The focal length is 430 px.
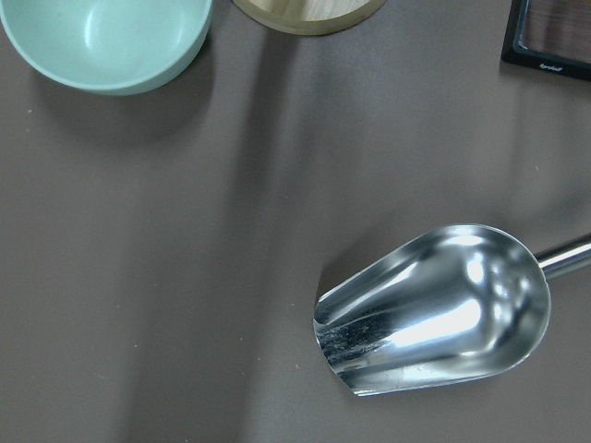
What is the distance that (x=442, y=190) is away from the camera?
1.024 feet

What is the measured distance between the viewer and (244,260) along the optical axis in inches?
12.17

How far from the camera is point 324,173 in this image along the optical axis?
313 millimetres

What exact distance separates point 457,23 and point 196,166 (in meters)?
0.223

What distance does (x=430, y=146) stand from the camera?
0.314 m

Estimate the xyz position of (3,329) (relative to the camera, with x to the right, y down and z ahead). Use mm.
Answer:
(-211, 78, 306)

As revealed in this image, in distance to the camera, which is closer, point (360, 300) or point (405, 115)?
point (360, 300)

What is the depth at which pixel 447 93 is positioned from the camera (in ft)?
1.040

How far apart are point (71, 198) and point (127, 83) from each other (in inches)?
4.10

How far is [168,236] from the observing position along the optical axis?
31.0 centimetres

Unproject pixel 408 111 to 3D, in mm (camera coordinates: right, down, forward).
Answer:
(83, -81, 316)

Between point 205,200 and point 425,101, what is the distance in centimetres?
17.8

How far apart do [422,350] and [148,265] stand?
0.662 ft

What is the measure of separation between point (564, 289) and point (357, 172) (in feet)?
0.562

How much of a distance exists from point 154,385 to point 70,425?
0.066 m

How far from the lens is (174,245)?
0.310 metres

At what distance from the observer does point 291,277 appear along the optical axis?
308 mm

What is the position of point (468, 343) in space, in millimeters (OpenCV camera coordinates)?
(115, 83, 287)

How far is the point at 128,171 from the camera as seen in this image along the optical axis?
1.028 feet
